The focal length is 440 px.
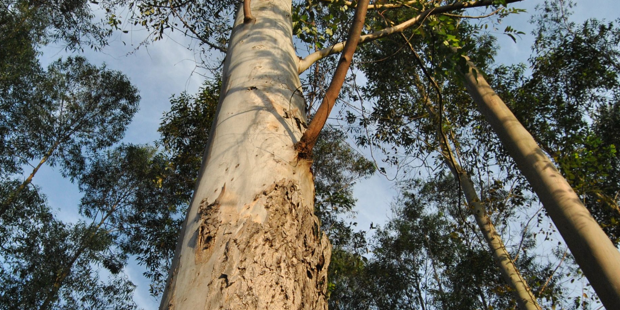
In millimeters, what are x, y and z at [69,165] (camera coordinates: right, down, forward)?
(-5426, 234, 9253)

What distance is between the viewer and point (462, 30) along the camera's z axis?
12.5 feet

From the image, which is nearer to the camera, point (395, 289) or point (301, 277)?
point (301, 277)

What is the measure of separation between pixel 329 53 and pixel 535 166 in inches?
56.6

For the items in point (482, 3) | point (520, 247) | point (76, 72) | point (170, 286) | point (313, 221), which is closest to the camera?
point (170, 286)

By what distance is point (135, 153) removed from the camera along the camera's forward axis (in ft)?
30.4

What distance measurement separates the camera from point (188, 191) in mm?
5643

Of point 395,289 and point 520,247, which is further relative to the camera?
point 395,289

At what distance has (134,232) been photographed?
857 cm

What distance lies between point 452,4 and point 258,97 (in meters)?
1.29

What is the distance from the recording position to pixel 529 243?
250 inches

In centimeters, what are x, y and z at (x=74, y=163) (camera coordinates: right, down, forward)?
(-533, 18, 931)

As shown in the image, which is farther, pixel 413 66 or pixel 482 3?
pixel 413 66

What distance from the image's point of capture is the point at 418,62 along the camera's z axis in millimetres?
2663

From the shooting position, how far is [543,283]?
21.6ft

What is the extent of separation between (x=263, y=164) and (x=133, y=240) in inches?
327

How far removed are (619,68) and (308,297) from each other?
10112mm

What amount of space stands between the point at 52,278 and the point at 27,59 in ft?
13.0

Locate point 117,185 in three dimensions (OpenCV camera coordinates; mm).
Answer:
(-4287, 666, 9237)

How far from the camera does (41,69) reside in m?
8.58

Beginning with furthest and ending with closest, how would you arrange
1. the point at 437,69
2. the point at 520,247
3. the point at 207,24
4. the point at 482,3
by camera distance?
the point at 207,24, the point at 520,247, the point at 437,69, the point at 482,3

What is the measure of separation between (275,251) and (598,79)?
9207 mm

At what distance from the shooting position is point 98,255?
809 cm
